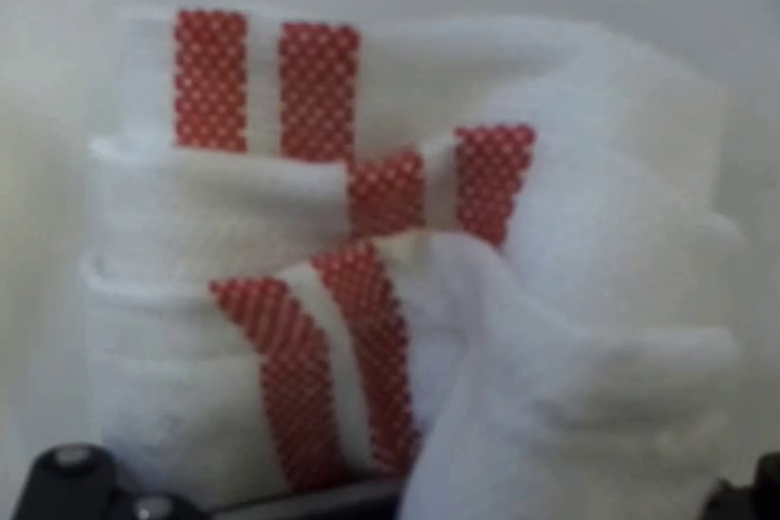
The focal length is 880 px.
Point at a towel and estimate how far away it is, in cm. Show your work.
Location: (415, 244)
Edge pixels: (89, 323), (733, 338)
Apparent size = sqrt((733 - 89)**2 + (338 - 323)**2) = 644 px
Actual size ~ 8.8 cm
Depth = focal length * actual size / apparent size = 880 * 8.8 / 644 = 12.0 cm
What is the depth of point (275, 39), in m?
0.122
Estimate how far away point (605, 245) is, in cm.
10.8
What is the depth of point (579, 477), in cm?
10.7
